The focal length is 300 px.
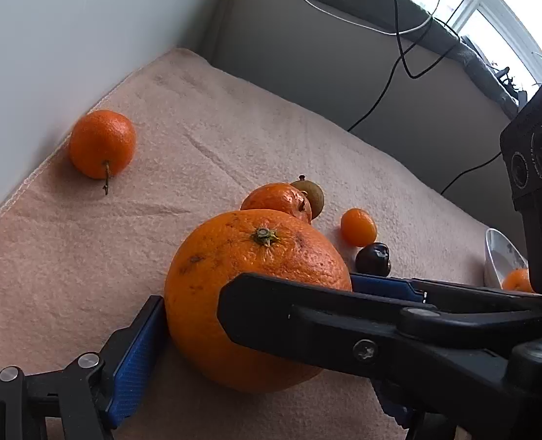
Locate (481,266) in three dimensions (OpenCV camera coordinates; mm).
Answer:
(258, 57, 300)

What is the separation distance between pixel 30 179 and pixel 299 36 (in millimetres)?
392

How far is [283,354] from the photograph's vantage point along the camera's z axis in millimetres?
67

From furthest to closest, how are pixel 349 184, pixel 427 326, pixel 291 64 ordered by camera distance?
pixel 291 64, pixel 349 184, pixel 427 326

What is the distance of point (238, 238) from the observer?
10.0 centimetres

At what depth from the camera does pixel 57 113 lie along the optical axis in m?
0.121

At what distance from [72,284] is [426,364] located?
12.5 cm

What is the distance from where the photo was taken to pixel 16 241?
0.311 feet

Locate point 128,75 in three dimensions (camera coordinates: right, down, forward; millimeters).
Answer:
(-111, -113, 196)

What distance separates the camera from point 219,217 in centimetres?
11.3

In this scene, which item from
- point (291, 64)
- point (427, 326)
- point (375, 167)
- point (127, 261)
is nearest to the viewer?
point (427, 326)

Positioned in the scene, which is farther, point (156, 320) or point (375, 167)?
point (375, 167)

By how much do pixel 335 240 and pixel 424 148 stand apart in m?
0.377

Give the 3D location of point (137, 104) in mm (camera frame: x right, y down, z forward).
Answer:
(-95, -83, 189)

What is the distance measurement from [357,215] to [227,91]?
16.5cm

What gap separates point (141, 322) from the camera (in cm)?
9.0

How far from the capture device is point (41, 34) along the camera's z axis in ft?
0.245

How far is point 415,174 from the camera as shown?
507 mm

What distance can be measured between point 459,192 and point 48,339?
2.132 feet

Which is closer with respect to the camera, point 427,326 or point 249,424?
point 427,326

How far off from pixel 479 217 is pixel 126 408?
0.721m

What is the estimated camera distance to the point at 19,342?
2.98 inches

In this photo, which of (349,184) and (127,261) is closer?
(127,261)
